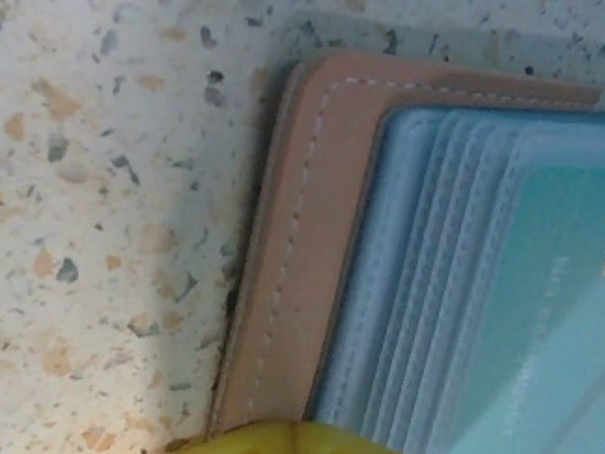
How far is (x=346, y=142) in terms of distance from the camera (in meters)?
0.08

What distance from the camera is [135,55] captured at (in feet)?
0.21

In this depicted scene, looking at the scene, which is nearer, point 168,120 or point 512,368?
point 168,120

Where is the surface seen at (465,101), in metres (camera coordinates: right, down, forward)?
(0.019, -0.015, 0.086)

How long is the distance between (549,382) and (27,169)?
0.253ft

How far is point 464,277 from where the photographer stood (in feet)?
0.28

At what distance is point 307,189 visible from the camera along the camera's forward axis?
7.8cm

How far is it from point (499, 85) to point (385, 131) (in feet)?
0.07

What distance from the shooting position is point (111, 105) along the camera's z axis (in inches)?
2.59

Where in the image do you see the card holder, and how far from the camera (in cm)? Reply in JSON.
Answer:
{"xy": [282, 236], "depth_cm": 7.9}

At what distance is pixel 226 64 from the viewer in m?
0.07

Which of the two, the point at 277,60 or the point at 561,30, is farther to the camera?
the point at 561,30

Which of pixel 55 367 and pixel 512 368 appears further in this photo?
pixel 512 368

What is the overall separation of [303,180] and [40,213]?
2.7cm

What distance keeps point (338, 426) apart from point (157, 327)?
2.7cm

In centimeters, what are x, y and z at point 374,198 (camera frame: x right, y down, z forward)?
(0.8, -0.3, 8.2)

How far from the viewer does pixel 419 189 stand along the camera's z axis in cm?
8.2

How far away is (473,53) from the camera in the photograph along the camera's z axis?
95mm
